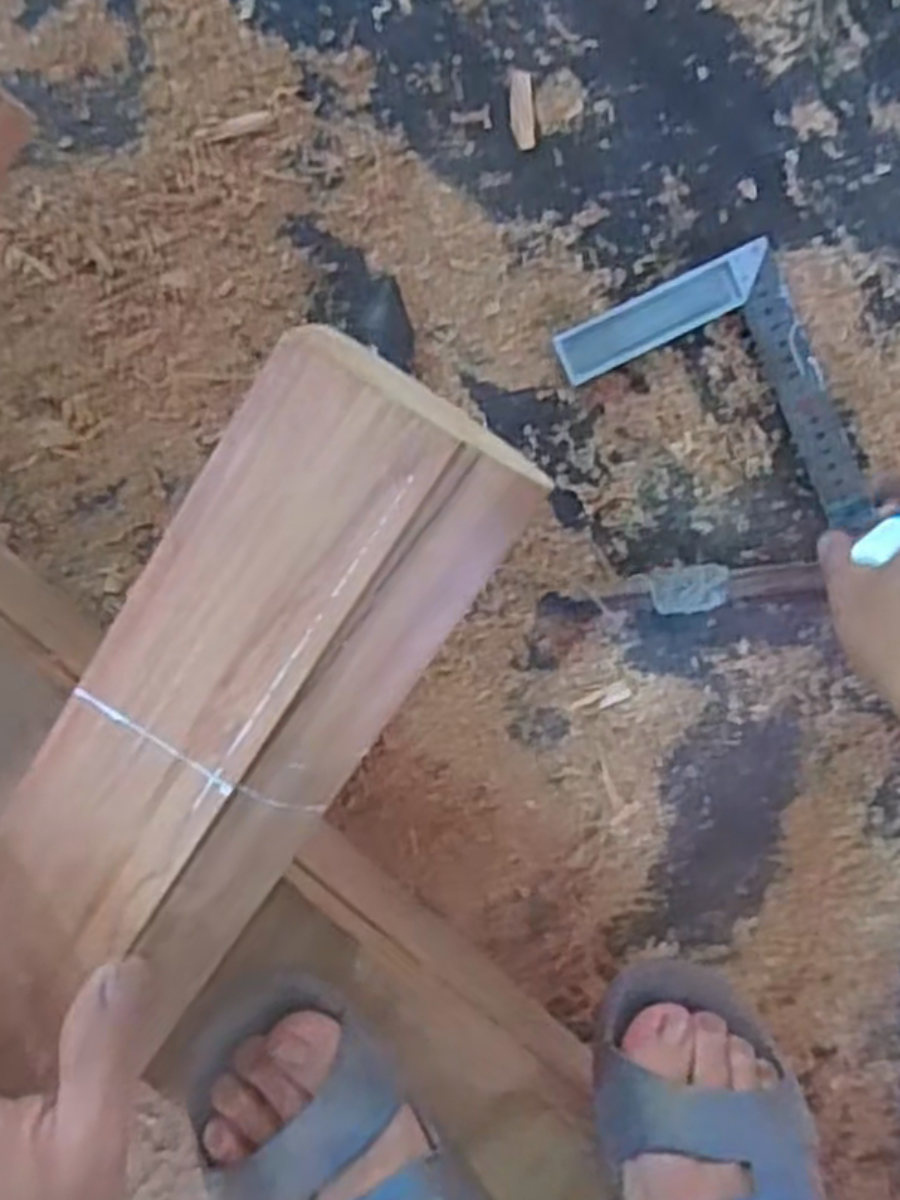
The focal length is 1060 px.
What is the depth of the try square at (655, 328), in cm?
62.6
